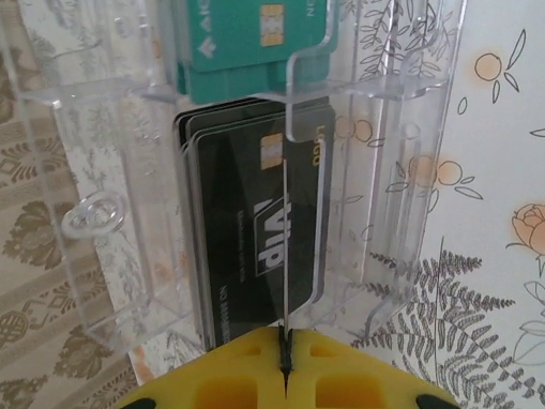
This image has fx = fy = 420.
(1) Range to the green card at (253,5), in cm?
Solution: Around 11.1 cm
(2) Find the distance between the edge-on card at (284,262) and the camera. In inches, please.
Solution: Around 6.3 in
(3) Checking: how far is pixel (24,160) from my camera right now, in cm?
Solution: Around 36.4 cm
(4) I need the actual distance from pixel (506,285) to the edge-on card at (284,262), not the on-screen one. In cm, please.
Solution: Around 8.5 cm
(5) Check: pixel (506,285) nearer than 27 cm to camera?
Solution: Yes
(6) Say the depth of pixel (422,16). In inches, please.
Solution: Around 5.4 in
